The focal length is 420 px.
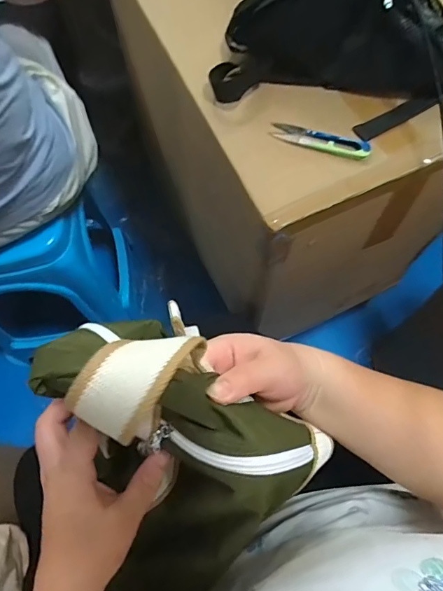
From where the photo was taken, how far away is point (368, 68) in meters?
0.545

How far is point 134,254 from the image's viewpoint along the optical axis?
3.959 feet

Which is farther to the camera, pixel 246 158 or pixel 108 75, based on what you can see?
pixel 108 75

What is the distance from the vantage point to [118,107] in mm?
1105

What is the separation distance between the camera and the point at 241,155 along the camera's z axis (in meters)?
0.501

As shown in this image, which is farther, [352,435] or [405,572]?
[352,435]

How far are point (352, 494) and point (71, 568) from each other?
0.898 ft

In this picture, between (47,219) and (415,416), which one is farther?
(47,219)

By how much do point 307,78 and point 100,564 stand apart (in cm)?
54.7

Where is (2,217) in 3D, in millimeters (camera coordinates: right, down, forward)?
(-326, -114, 635)

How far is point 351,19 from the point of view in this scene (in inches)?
19.99

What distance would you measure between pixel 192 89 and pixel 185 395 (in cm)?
42.8

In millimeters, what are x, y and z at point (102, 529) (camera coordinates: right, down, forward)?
(-80, 157, 273)

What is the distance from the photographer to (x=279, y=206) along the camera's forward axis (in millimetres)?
484

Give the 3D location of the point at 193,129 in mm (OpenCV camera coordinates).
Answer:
(-38, -224, 589)

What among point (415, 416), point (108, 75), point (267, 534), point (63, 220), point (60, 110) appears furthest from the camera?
point (108, 75)

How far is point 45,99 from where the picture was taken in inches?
25.50

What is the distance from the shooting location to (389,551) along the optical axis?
24.0 centimetres

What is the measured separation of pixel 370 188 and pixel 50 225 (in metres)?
0.525

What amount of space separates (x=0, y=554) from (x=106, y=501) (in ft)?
0.882

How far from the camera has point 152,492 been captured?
29.1cm

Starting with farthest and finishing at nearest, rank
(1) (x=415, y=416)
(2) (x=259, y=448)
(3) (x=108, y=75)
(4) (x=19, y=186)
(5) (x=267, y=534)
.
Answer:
(3) (x=108, y=75), (4) (x=19, y=186), (5) (x=267, y=534), (1) (x=415, y=416), (2) (x=259, y=448)

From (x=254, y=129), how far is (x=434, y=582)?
18.30 inches
